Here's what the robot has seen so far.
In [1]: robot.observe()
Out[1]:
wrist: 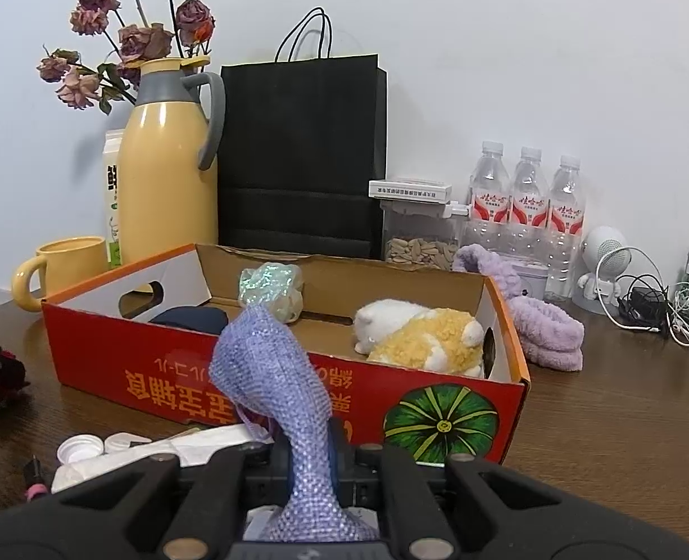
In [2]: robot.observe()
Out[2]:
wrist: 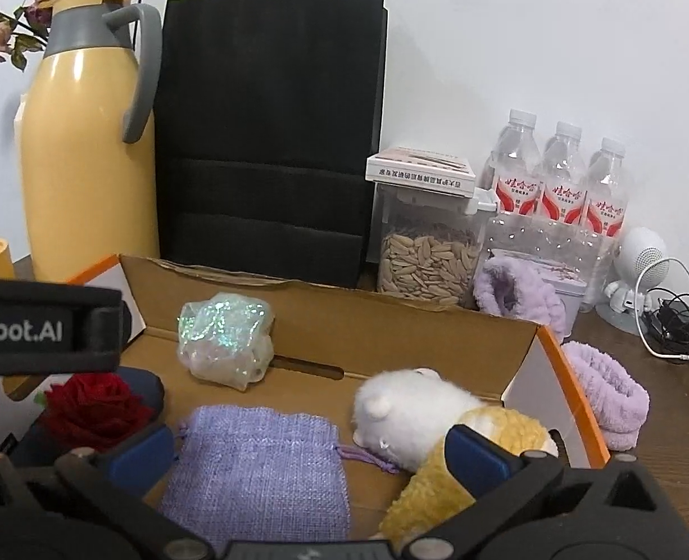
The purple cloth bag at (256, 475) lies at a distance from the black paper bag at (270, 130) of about 34.5 centimeters.
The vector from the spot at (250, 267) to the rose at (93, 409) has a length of 31.1 centimeters.
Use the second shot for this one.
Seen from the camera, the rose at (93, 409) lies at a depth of 16.6 centimeters.
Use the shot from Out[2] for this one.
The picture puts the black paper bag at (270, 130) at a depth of 42.0 centimeters.
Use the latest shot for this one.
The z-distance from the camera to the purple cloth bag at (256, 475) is 19.6 centimeters.
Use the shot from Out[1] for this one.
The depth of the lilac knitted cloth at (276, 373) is 12.5 centimeters.
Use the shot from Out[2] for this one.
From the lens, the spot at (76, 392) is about 17.1 centimeters away.
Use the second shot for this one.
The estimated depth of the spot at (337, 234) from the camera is 44.0 centimeters.
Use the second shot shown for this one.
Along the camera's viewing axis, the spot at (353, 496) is 20.7 centimeters out.
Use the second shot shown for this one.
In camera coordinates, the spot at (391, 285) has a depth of 44.5 centimeters.
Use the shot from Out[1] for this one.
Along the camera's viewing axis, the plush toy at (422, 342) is 27.8 centimeters out.
